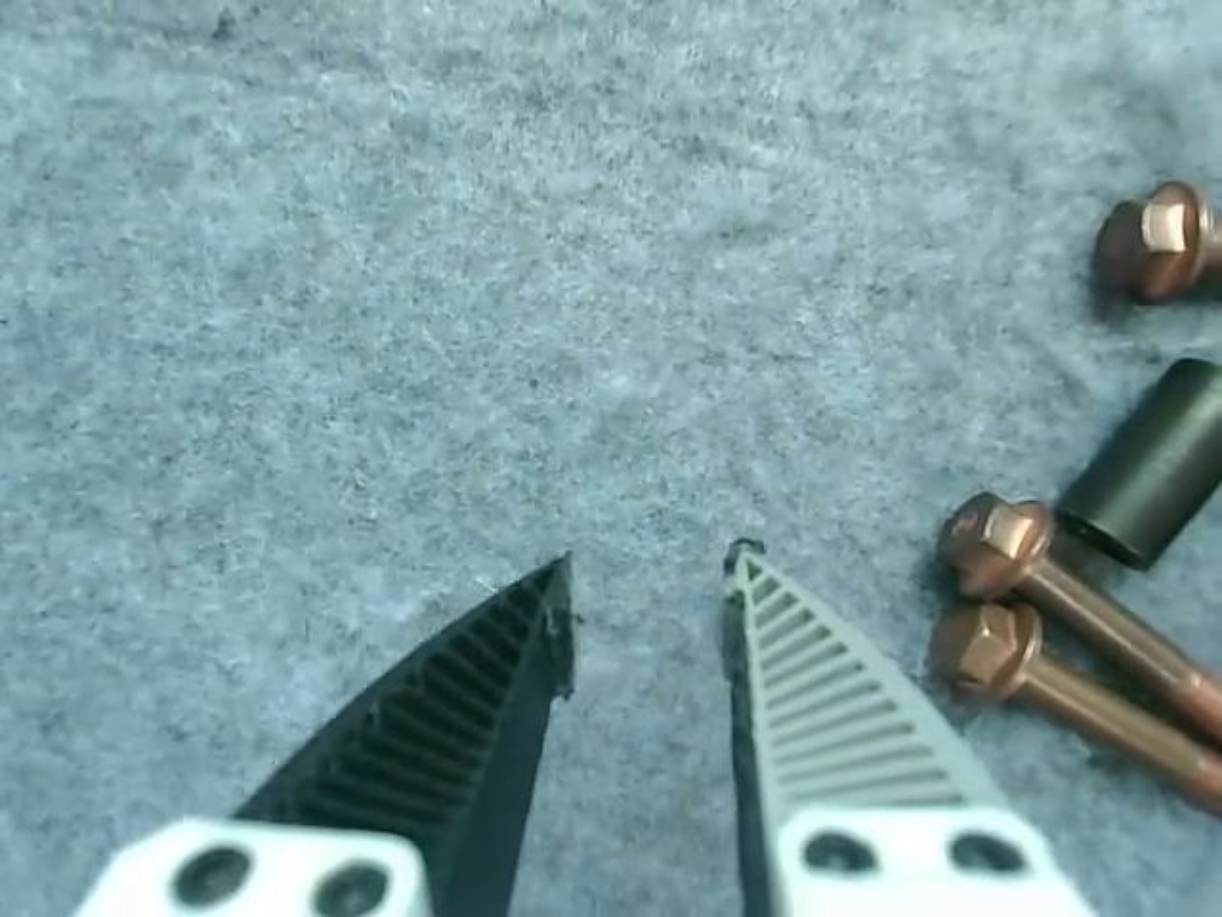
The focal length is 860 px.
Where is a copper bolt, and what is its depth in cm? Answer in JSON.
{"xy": [1159, 243], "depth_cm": 14.0}
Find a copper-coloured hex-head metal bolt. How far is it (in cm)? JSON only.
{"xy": [995, 539], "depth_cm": 14.3}
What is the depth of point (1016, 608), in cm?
14.9
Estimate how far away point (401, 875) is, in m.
0.072
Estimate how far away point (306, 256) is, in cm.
16.5
